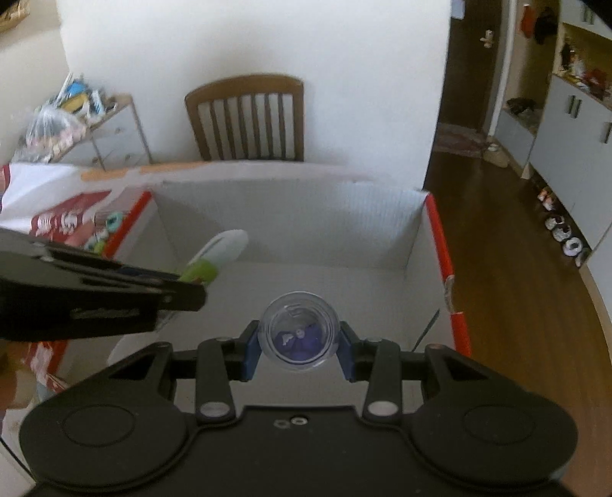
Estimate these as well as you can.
### What distance separates the spot at (194, 64) from the camera?
I'd estimate 33 inches.

### What distance separates the spot at (272, 293) from the camera?
I'd estimate 12 inches.

### What distance separates the spot at (384, 319) from the camera?
I'd estimate 11 inches.

### What distance separates the spot at (381, 168) from the camera?
I'd estimate 45 inches.

### What distance separates the spot at (375, 156) from the camera?
I'd estimate 44 inches.

